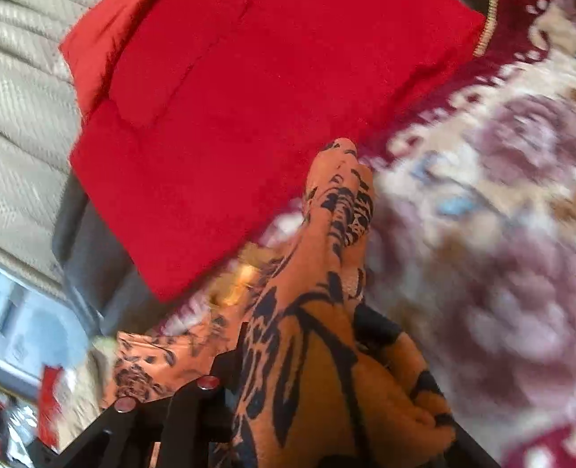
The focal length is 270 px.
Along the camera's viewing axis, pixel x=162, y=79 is 44.2 centimeters out.
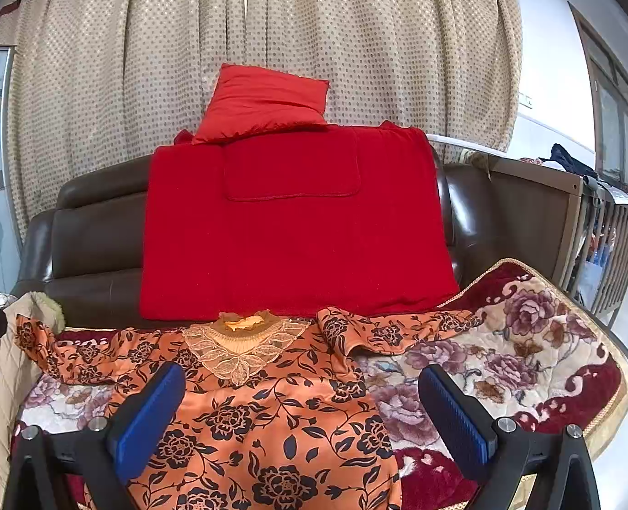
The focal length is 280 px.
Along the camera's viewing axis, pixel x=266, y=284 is 65.7 centimeters out.
